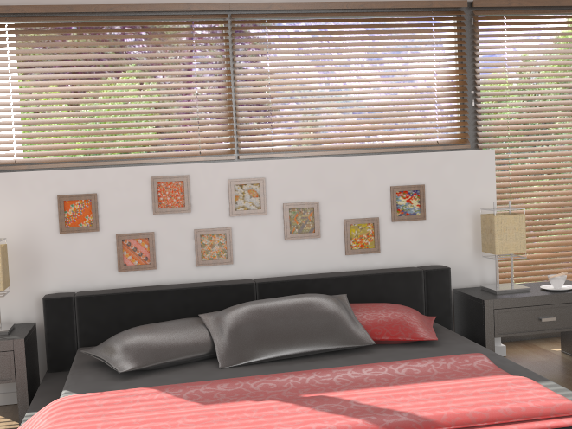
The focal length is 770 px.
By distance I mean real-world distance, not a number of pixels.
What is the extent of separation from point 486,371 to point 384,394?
535mm

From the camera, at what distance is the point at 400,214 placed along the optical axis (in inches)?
170

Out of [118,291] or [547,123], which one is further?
[547,123]

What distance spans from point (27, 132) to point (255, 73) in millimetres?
1331

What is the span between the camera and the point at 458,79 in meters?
4.62

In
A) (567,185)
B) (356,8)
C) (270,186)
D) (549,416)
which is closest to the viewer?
(549,416)

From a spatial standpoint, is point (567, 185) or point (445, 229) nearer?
point (445, 229)

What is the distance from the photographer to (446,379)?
286cm

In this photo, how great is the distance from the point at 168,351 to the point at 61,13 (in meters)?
2.06

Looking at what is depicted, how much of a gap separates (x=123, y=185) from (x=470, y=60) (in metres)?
2.22

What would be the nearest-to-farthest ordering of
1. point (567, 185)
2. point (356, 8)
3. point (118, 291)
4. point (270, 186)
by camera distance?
point (118, 291) < point (270, 186) < point (356, 8) < point (567, 185)

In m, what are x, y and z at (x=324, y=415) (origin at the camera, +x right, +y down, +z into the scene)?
(0.12, 0.64, 2.44)

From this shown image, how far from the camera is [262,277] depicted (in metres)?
4.19

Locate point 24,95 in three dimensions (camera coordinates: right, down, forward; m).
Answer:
(-1.43, -0.65, 4.19)

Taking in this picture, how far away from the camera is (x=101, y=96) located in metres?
4.24

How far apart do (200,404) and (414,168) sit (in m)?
2.14

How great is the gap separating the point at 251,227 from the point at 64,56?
1.39 m

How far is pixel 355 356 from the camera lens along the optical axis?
3374 millimetres

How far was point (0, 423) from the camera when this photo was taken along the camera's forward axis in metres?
3.66

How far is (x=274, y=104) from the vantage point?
177 inches

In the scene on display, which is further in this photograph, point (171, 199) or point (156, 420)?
point (171, 199)

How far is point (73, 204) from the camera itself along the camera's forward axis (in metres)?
3.99

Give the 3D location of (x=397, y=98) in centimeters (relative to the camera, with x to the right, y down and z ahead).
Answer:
(66, -69, 456)
